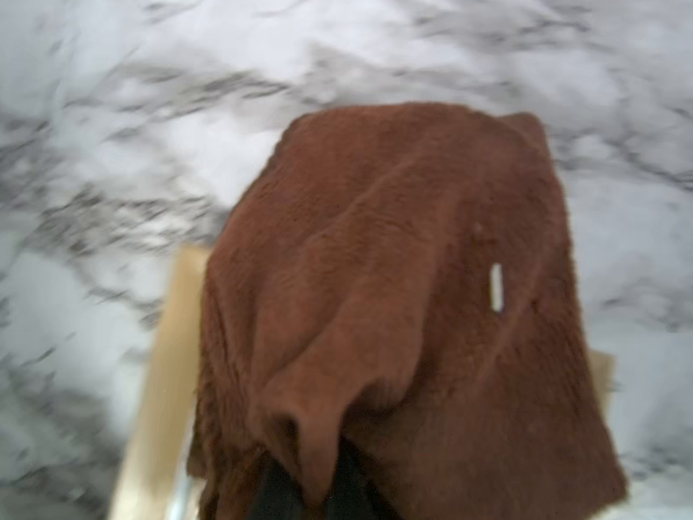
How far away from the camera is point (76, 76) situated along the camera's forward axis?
0.339ft

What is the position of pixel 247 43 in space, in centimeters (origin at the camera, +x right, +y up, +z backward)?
(-4.0, 8.0, -11.2)

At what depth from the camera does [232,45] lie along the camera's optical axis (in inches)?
4.37

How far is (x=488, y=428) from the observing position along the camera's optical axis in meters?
0.098

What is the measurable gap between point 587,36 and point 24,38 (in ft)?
0.732

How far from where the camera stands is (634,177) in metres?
0.128

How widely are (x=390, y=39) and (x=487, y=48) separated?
0.124ft

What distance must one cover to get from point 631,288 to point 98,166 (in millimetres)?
208

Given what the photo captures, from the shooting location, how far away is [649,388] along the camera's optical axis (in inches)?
4.96

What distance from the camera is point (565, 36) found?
0.126 metres

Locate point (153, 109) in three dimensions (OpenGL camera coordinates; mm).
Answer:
(-76, 55, -107)

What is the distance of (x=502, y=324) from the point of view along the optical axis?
9.8 centimetres

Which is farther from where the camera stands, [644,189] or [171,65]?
[644,189]

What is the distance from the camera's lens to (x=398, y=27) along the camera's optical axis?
119 mm

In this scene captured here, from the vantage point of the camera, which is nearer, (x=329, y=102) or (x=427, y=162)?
(x=427, y=162)

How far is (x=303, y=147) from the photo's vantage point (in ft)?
0.333

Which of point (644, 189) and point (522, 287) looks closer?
point (522, 287)

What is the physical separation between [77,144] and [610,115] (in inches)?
8.17

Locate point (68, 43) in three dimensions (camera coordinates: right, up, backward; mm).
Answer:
(-111, 80, -103)

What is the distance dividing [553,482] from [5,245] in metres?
0.206

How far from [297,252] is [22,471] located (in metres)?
0.127
